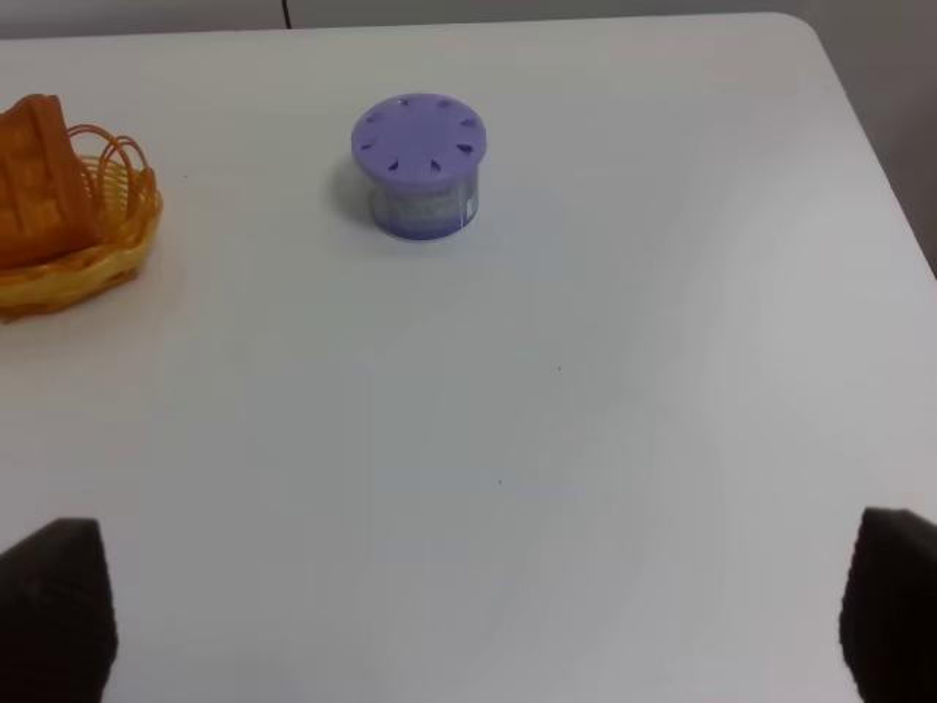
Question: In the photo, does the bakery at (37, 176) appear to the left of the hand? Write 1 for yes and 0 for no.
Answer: 1

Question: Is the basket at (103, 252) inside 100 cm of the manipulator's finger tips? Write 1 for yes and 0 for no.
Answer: 1

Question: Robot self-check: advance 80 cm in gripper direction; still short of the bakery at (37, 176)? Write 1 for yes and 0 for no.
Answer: 0

